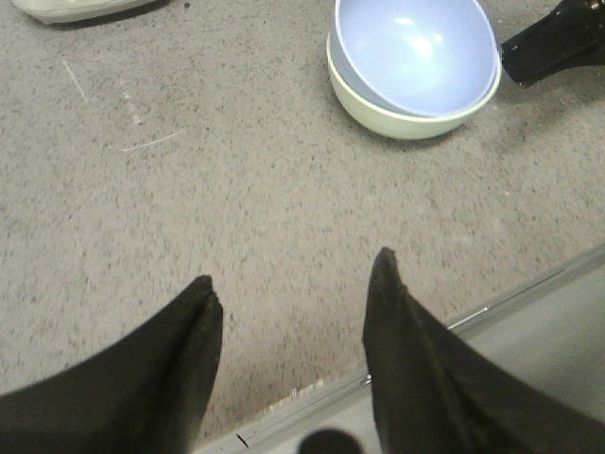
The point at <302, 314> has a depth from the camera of 31 centimeters.
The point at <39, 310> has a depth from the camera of 30 centimeters.
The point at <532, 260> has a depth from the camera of 34 centimeters.
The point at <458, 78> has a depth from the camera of 38 centimeters.
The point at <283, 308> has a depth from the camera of 31 centimeters.
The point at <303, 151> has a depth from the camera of 37 centimeters.
